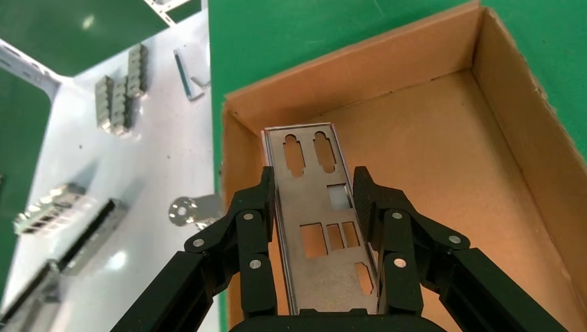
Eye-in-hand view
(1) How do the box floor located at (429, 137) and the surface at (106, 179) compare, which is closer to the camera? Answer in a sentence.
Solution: The box floor located at (429, 137) is closer.
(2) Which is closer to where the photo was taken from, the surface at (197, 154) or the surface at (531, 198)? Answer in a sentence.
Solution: The surface at (531, 198) is nearer.
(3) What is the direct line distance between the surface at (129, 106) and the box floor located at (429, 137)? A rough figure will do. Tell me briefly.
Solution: ~511mm
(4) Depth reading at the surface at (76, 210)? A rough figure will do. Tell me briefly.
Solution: Around 503mm.
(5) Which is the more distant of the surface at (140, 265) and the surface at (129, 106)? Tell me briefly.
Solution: Looks like the surface at (129, 106).
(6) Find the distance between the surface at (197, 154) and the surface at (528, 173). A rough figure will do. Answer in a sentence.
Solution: My estimate is 383mm.
